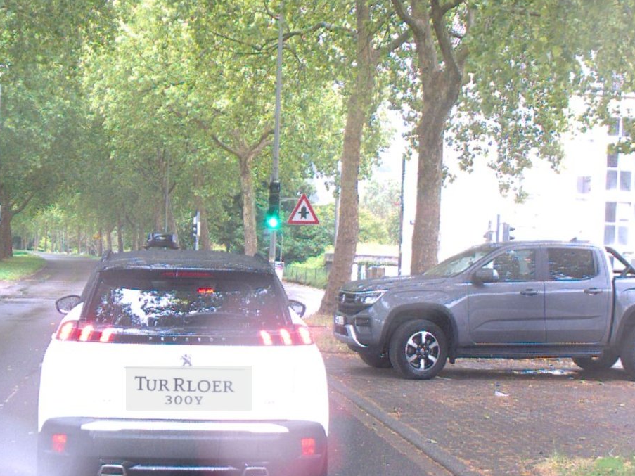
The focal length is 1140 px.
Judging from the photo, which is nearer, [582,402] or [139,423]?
[139,423]

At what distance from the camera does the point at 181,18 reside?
1177 inches

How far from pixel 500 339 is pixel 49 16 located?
65.0ft

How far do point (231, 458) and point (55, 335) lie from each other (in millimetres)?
1180

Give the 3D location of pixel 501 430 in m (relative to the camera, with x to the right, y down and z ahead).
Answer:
(1.66, 1.67, 10.52)

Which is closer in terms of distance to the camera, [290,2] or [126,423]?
[126,423]

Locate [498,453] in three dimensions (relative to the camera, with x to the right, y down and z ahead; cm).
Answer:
(143, 164, 919)

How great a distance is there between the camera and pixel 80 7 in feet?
90.8

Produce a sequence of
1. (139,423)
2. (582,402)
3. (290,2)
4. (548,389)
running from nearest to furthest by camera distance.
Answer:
(139,423) → (582,402) → (548,389) → (290,2)

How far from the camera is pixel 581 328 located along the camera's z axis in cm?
1563

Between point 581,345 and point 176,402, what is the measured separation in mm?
10465

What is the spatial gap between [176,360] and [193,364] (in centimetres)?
10

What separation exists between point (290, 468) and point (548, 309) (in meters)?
9.70

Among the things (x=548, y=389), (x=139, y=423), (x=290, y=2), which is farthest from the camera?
(x=290, y=2)

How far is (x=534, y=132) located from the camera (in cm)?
3042

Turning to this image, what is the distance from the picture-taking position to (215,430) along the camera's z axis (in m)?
6.17

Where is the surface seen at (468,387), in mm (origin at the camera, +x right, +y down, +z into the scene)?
(1876, 1771, 14376)

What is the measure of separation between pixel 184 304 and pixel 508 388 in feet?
28.3

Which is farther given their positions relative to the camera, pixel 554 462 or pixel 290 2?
pixel 290 2

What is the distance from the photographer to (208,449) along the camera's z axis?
625 cm

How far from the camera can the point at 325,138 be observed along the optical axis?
44.9 m

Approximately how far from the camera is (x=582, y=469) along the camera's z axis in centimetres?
833

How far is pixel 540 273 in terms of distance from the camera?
1559 centimetres
